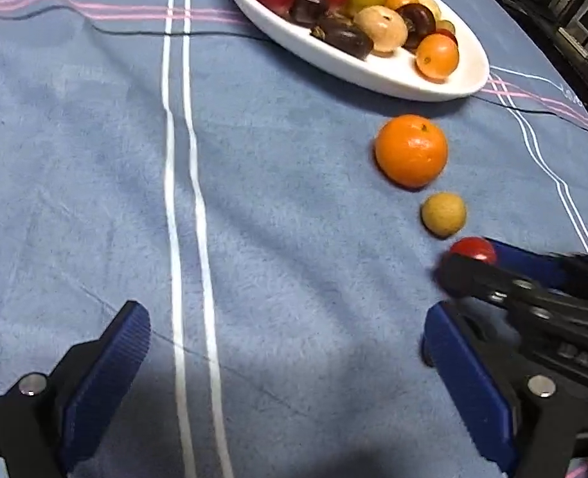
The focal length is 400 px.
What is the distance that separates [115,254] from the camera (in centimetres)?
15.5

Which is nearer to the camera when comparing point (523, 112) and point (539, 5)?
point (523, 112)

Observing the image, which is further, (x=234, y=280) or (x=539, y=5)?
(x=539, y=5)

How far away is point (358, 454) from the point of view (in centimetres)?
14.4

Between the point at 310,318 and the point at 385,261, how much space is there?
54mm

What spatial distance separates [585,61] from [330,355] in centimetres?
125.1

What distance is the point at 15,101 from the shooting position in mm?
169

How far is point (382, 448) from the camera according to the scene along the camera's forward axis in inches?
5.80

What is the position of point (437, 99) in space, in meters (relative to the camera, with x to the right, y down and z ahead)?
(0.105, -0.099, 0.259)

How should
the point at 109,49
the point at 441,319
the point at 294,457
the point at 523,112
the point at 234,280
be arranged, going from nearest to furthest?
the point at 441,319 < the point at 294,457 < the point at 234,280 < the point at 109,49 < the point at 523,112

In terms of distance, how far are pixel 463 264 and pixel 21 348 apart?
0.654 ft

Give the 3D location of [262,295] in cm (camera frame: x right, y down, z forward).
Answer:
(-1.3, 2.4, 16.7)

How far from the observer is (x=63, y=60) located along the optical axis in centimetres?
17.7

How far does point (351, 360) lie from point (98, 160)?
0.15m

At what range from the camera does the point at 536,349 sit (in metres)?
0.13

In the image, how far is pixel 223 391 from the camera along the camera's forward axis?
0.466 feet

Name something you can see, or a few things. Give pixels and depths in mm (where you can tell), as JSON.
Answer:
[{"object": "red tomato", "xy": [474, 249], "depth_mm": 190}, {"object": "small yellow fruit", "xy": [442, 214], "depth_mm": 209}, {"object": "white oval plate", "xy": [470, 83]}]

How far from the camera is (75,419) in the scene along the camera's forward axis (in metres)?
0.07
